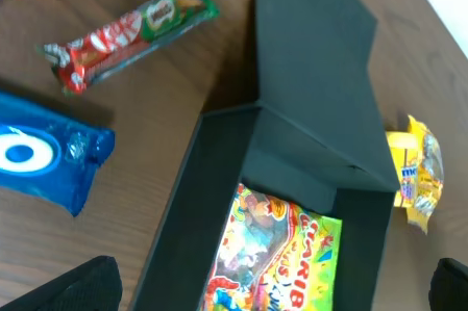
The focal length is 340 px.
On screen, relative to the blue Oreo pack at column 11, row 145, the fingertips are lower.
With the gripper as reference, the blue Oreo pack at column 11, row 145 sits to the left.
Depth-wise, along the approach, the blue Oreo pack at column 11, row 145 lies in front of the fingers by 3 in.
